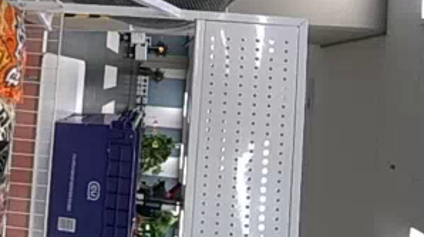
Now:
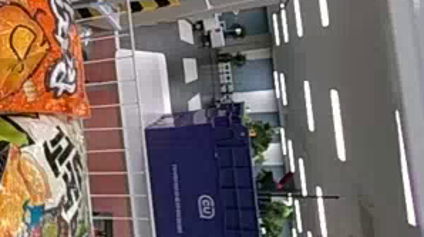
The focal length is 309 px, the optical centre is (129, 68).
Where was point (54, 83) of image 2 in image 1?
[8, 79]
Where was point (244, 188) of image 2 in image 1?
[124, 178]
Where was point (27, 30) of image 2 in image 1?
[0, 51]
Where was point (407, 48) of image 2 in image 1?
[196, 94]
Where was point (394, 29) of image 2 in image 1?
[193, 83]
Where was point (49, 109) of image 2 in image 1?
[0, 93]
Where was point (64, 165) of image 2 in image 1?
[3, 128]
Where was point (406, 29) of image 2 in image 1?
[197, 84]
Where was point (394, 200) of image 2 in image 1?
hidden
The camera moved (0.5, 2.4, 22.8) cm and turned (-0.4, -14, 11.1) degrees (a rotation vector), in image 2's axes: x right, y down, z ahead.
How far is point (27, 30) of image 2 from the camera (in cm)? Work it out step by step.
In image 1: (0, 51)
Lens distortion: small
With the camera's turn undone = (0, 51) rotated by (0.4, 14, -11.1) degrees = (81, 67)
Shift in x = 81 - 27 = 54 px
Pixels from centre = 81 - 129 = -48 px
Depth = (focal length · move right - pixels from centre · move ahead) / shift = (309 · 0.5 - (-48) · 22.8) / 54 = (154.5 - (-1094.4)) / 54 = 1248.9 / 54 = 23.1 cm
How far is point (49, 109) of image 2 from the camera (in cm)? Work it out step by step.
In image 1: (0, 93)
Lens distortion: small
With the camera's turn undone = (0, 93) rotated by (0.4, 14, -11.1) degrees = (88, 105)
Shift in x = 88 - 49 = 39 px
Pixels from centre = 88 - 129 = -41 px
Depth = (focal length · move right - pixels from centre · move ahead) / shift = (309 · 0.5 - (-41) · 22.8) / 39 = (154.5 - (-934.8)) / 39 = 1089.3 / 39 = 27.9 cm
